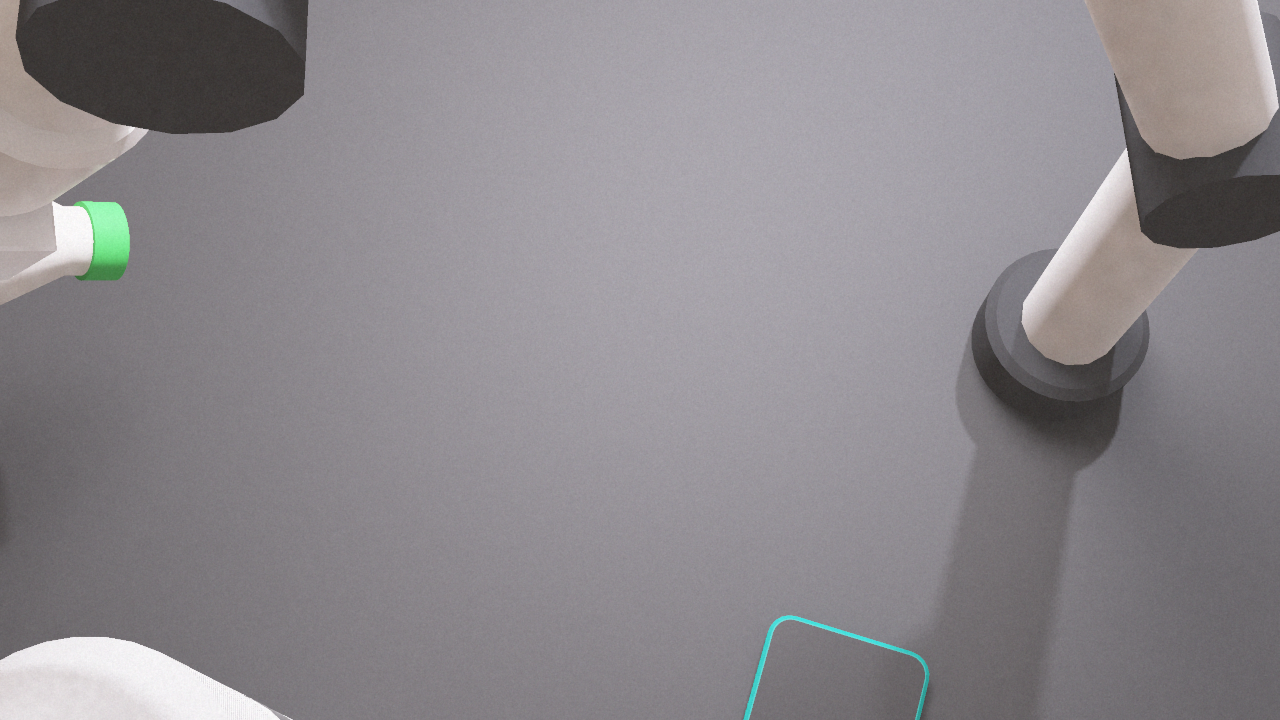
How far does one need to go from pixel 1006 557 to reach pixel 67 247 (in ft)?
1.300

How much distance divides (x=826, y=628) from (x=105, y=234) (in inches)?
12.73

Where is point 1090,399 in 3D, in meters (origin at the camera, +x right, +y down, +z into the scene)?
(0.189, 0.017, 0.616)

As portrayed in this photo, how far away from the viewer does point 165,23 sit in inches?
10.59

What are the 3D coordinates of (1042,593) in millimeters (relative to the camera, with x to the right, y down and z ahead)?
(170, 98, 619)

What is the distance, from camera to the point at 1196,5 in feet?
1.200

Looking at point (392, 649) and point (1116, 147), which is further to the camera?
point (1116, 147)

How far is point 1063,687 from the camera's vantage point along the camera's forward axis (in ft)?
1.988

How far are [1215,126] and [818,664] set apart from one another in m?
0.277

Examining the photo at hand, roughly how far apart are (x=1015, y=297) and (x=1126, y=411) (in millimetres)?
76

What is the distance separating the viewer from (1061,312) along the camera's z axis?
582 mm

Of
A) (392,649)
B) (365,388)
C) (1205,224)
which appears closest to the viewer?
(1205,224)

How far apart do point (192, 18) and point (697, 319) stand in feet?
1.344

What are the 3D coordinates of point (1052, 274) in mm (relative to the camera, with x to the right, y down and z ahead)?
(163, -34, 579)

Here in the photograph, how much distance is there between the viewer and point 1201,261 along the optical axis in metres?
0.672

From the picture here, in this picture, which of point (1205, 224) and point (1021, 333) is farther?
point (1021, 333)

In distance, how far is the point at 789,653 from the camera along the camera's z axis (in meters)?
0.602

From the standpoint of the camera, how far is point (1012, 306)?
626mm

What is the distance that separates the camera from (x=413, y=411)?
64.5 centimetres

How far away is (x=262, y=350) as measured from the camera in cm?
65.4

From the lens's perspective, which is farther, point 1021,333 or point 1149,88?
point 1021,333

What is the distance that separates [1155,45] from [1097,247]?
156 millimetres

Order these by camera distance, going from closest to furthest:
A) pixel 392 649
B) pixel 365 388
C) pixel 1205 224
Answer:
1. pixel 1205 224
2. pixel 392 649
3. pixel 365 388
